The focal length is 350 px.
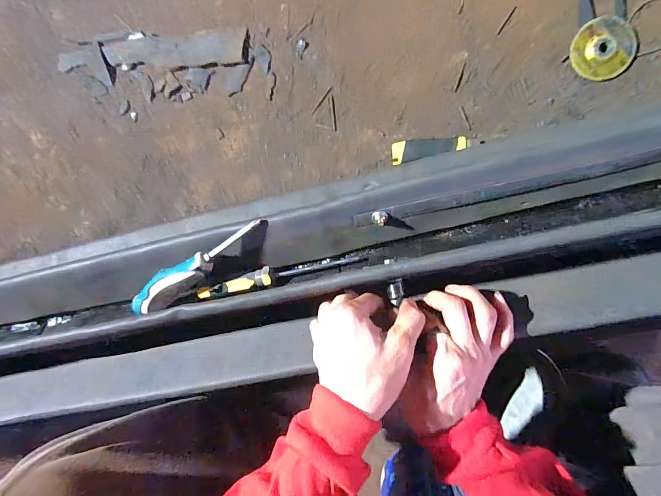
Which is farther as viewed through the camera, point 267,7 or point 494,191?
point 267,7

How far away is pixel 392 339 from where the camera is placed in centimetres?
27.6

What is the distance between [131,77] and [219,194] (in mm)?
276

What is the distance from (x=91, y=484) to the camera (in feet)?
0.83

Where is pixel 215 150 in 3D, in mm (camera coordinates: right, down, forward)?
(-218, -184, 673)

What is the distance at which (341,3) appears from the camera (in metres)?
0.62

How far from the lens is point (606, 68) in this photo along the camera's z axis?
0.57 meters

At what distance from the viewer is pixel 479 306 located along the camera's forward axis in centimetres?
30.1

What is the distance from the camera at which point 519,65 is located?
59.5 centimetres

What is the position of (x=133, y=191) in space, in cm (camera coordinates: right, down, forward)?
(-39.1, -11.3, 70.5)

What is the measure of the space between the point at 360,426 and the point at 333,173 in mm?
481

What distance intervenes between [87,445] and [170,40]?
0.65 meters

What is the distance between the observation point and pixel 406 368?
0.27 meters

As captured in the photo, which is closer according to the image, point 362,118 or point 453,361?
point 453,361

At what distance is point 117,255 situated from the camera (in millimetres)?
377

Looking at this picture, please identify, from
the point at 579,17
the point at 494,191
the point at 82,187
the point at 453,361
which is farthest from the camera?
the point at 82,187

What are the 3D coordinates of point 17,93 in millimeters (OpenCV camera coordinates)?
(-629, -312, 714)

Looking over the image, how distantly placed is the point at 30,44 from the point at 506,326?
3.159ft

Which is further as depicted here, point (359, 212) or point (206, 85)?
point (206, 85)

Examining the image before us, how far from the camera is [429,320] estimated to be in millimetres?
311

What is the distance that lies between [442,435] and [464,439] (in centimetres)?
1.9

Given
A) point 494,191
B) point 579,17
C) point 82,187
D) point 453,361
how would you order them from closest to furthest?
point 453,361 < point 494,191 < point 579,17 < point 82,187

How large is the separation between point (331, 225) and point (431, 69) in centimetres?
42.0
